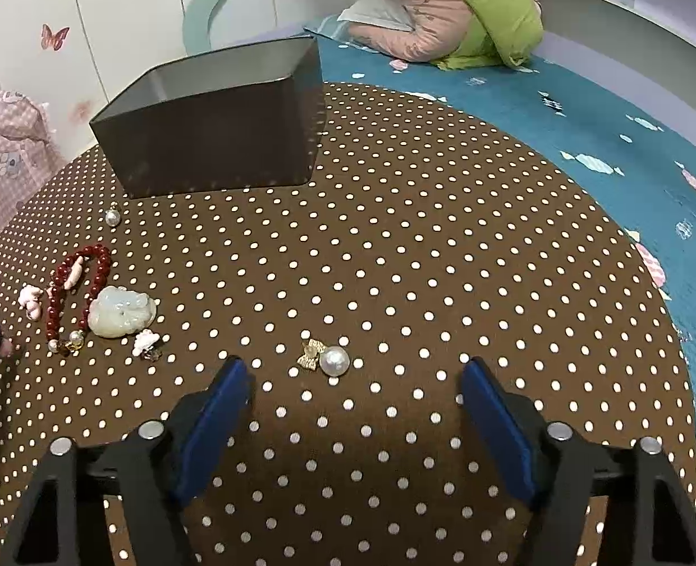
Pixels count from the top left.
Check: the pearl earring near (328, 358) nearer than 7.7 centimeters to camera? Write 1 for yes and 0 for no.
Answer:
0
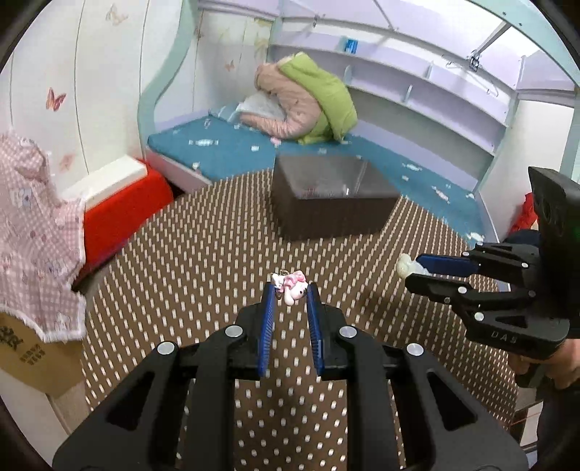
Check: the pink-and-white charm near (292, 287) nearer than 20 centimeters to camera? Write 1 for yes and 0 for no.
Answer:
1
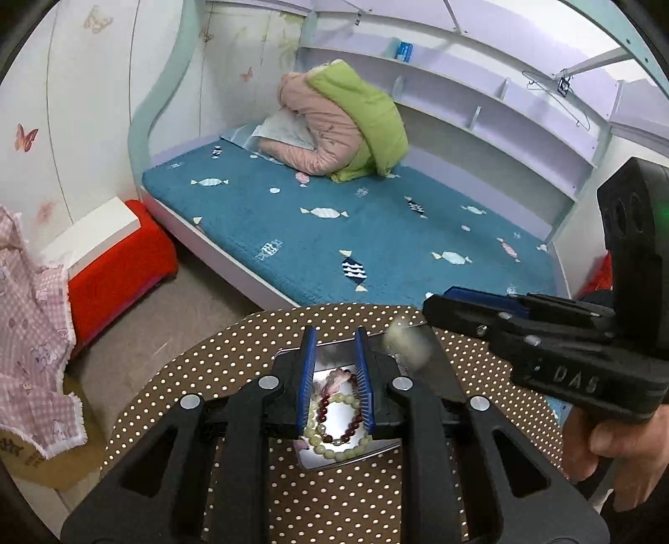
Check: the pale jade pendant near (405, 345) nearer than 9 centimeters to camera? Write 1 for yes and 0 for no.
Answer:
0
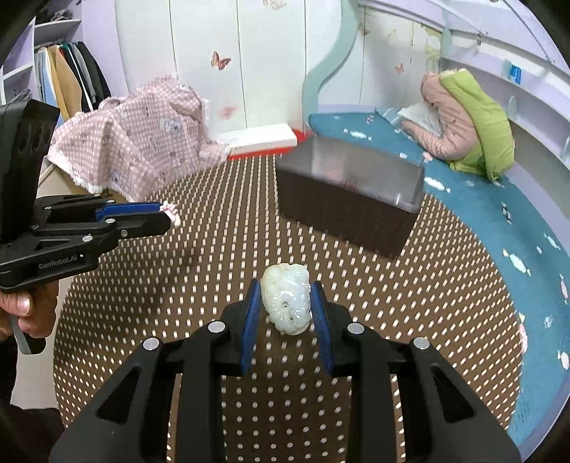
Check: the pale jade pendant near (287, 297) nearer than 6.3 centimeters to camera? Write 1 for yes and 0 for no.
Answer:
0
